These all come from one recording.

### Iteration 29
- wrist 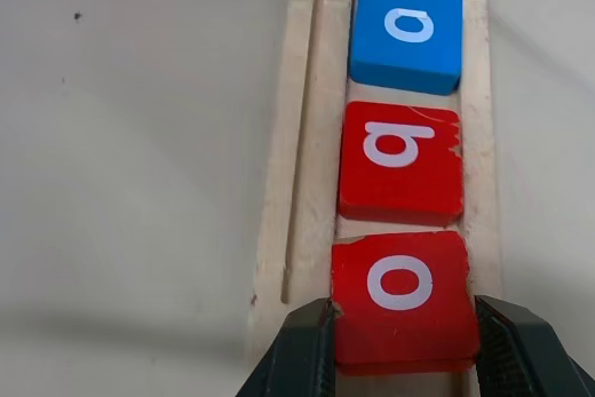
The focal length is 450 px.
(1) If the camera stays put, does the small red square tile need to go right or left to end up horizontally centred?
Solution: left

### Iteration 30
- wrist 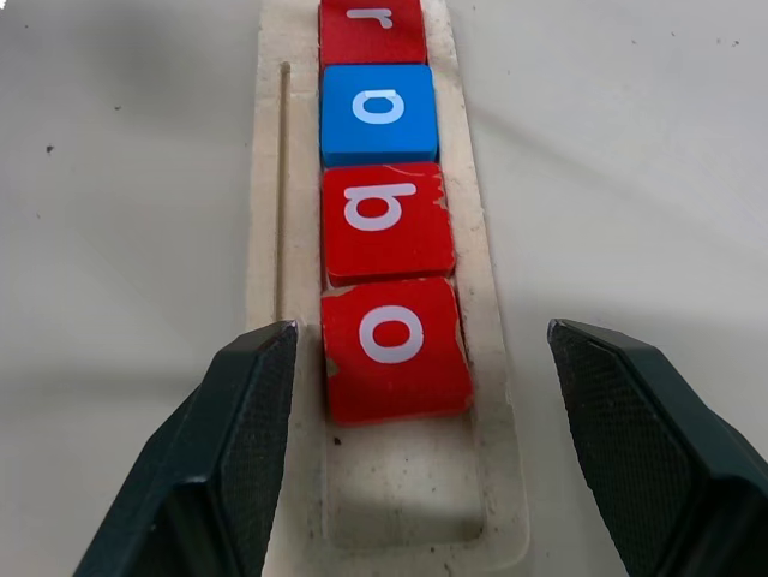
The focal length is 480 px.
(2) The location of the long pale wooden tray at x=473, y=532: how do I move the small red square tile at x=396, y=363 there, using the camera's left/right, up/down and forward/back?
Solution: right: 0.6 inches, down: 1.3 inches, back: 0.2 inches
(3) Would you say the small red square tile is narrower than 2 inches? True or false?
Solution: true
